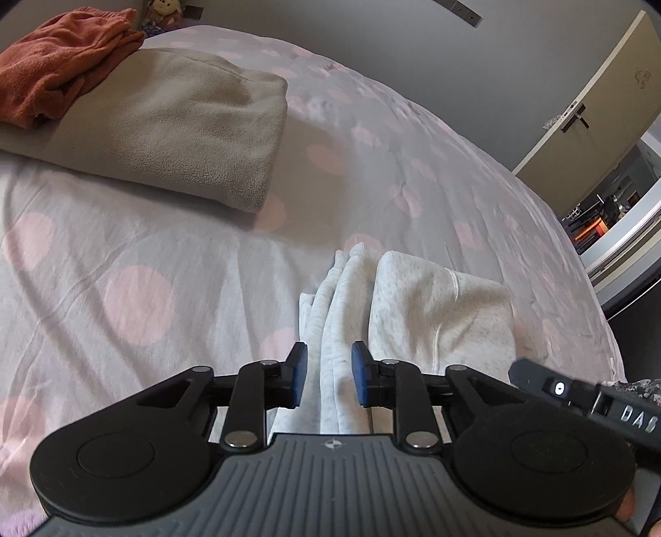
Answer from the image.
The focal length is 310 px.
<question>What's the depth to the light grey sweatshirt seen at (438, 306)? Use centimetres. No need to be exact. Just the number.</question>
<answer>28</answer>
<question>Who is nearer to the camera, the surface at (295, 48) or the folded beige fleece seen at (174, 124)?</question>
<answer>folded beige fleece seen at (174, 124)</answer>
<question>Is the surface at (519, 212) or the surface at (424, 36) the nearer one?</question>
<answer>surface at (519, 212)</answer>
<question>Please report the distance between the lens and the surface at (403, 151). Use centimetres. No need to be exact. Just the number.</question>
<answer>63</answer>
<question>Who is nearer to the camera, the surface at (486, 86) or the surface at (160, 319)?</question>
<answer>surface at (160, 319)</answer>
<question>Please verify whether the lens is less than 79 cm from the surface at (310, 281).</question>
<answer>Yes</answer>
